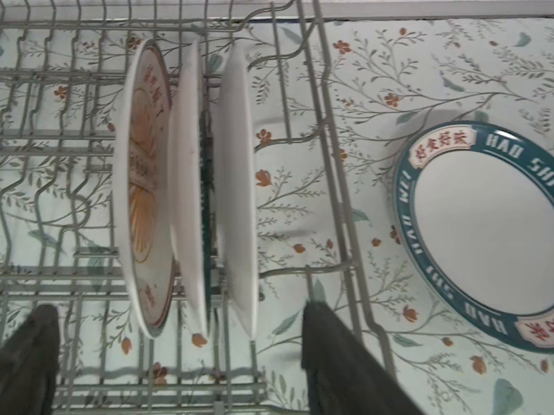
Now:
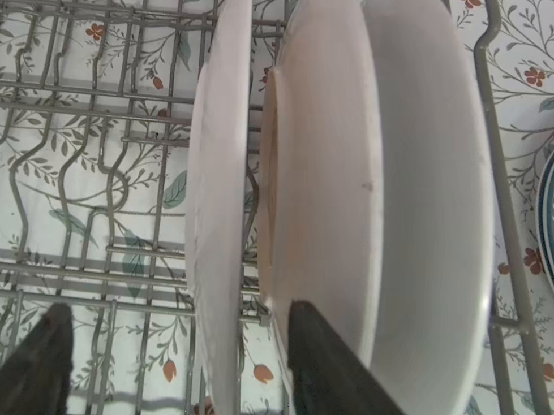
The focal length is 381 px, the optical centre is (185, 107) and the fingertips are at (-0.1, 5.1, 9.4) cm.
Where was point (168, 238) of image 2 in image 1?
[121, 244]
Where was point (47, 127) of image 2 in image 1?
[25, 168]
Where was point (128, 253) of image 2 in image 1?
[92, 257]
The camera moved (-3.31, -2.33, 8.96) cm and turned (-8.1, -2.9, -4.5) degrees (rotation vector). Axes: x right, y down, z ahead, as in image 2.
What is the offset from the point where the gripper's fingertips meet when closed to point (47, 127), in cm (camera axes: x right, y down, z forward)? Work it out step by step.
Same point in image 1: (25, 168)
Lens distortion: small, but non-square pixels can throw off triangulation
Estimated depth ≈ 27.6 cm
Right of the camera ≈ -9.9 cm
Down from the camera ≈ 1.3 cm
Offset = (right, down, depth) − fingertips = (-9.9, 1.3, 27.6) − (-0.1, 5.1, 9.4) = (-9.8, -3.8, 18.2) cm
Between the fingers? no
